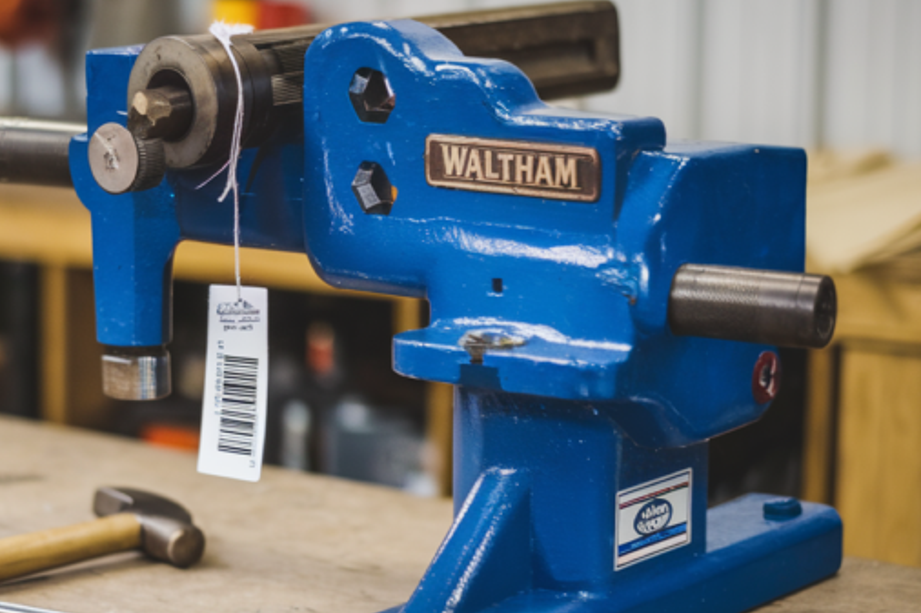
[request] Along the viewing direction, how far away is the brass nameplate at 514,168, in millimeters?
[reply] It's roughly 1077 millimeters from the lens.
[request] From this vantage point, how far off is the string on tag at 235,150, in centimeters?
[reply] 113.8 centimeters or so.
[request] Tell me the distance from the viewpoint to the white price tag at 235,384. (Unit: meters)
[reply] It's about 1.174 meters away.
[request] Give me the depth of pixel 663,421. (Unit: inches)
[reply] Looks like 43.0 inches.
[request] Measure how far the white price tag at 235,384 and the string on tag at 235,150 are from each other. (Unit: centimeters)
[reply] roughly 12.5 centimeters
